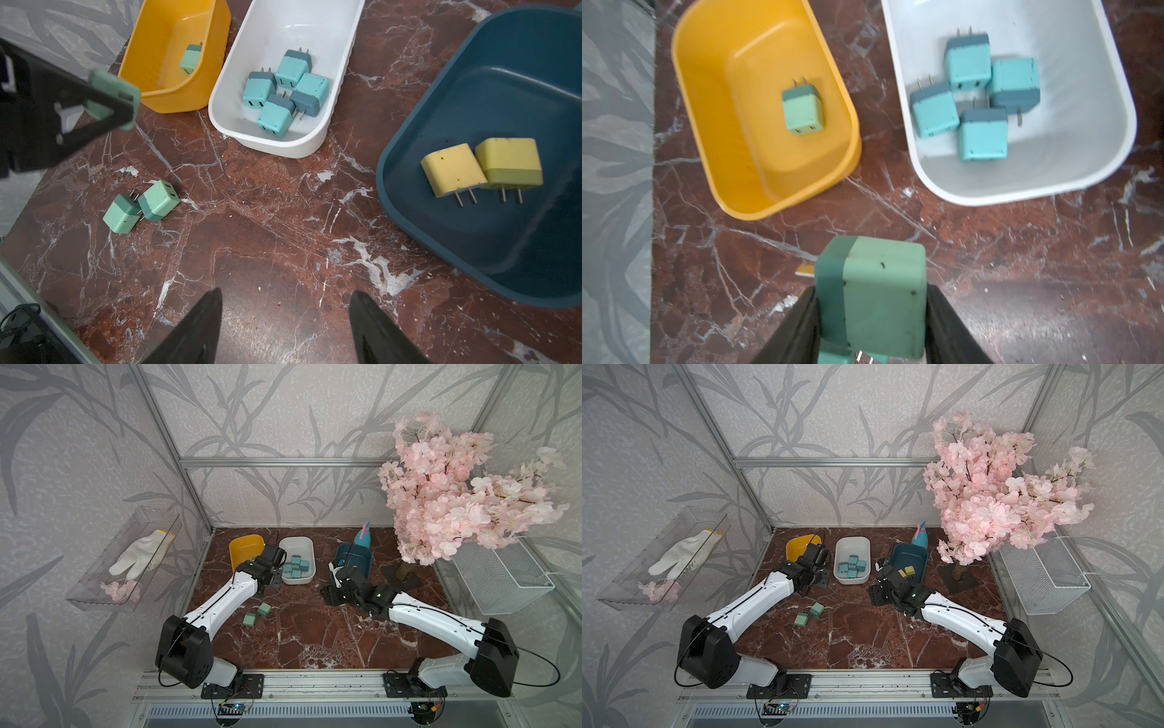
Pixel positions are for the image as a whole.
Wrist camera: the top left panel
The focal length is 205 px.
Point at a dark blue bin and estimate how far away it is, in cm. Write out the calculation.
Position in the image: (405, 221)
Edge pixels: (478, 23), (478, 280)
Size in pixels = 280 - 23 = 257 px
True size: about 23.1 cm
Distance from the camera = focal length * true size / size in pixels = 205 * 23.1 / 257 = 18.4 cm
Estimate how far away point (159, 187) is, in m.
0.30
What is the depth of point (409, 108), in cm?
27.0
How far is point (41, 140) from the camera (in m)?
0.13
